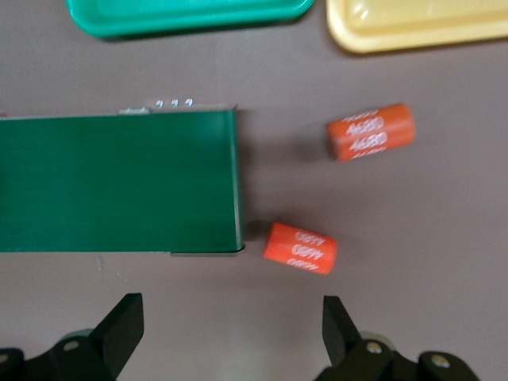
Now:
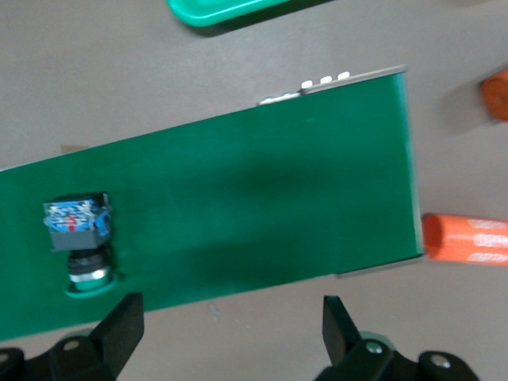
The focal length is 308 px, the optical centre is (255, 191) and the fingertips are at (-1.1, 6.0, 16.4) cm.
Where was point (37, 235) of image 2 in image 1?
out of view
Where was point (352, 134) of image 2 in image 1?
[187, 151]
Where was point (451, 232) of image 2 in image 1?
[277, 239]
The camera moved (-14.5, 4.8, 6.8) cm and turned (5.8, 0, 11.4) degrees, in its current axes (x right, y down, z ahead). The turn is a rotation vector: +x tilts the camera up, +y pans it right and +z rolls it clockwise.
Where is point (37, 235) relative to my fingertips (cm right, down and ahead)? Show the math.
Same point in image 1: out of view, so can't triangulate
Depth ~ 25.7 cm
Right of the camera ~ -18.4 cm
Down from the camera ~ 3.7 cm
From the fingertips = (right, down, depth) - fingertips = (-18.4, 3.7, 25.7) - (-1.1, 6.0, 16.4) = (-17.3, -2.3, 9.3) cm
Between the fingers? no
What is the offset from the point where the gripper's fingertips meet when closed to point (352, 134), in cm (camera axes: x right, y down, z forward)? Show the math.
Same point in image 1: (187, 151)
Lens distortion: small
With the camera's turn undone = (187, 151) rotated by (-5.8, 0, -11.4) degrees = (184, 196)
Shift in x = 184 - 352 = -168 px
Pixels from centre = 184 - 255 = -71 px
Depth = (focal length * move right - pixels from centre * move ahead) / shift = (308 * (-14.5) - (-71) * 6.8) / (-168) = (-4466 - (-482.8)) / (-168) = -3983.2 / (-168) = 23.7 cm
Right of the camera = (x - centre x) * depth / focal length = (352 - 255) * 23.7 / 308 = 7.5 cm
Down from the camera = (y - centre y) * depth / focal length = (134 - 191) * 23.7 / 308 = -4.4 cm
From the fingertips = (right, down, depth) - fingertips = (7.5, -4.4, 23.7) - (-1.1, 6.0, 16.4) = (8.6, -10.4, 7.3) cm
Between the fingers? no
